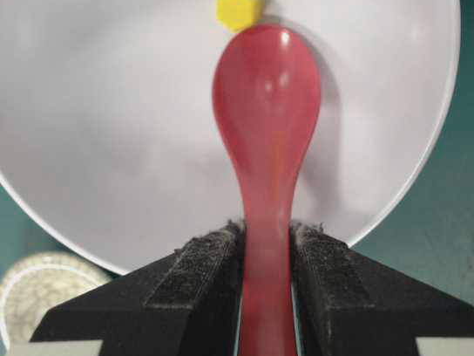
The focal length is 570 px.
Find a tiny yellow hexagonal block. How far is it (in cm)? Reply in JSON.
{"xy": [238, 9], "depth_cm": 19.4}
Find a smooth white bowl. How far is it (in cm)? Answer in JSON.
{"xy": [104, 147], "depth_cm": 19.8}
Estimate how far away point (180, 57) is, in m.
0.209
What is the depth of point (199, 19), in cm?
20.5
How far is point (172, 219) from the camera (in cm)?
19.3
